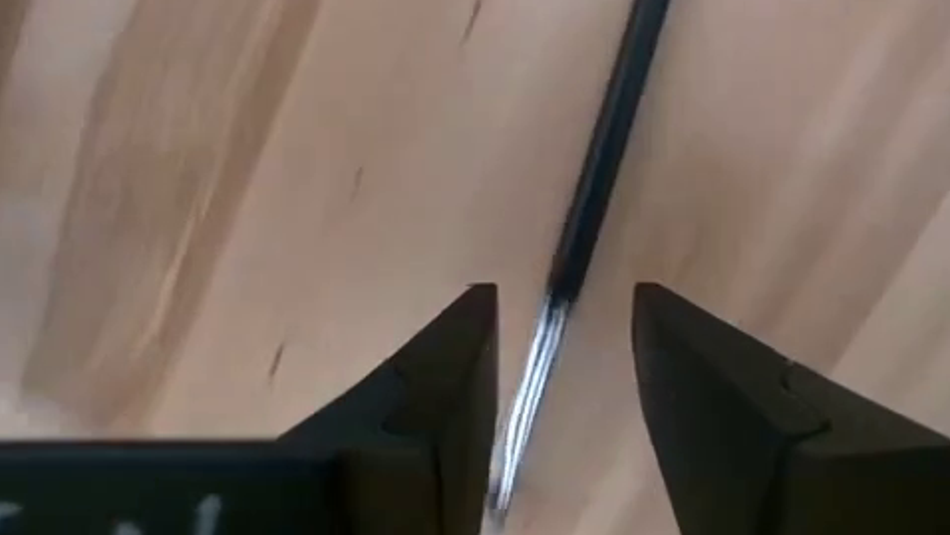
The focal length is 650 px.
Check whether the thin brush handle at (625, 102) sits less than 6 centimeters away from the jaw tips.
Yes.
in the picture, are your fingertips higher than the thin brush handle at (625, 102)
No.
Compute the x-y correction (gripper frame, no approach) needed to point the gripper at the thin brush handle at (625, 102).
Right by 1.0 centimeters, up by 3.4 centimeters.
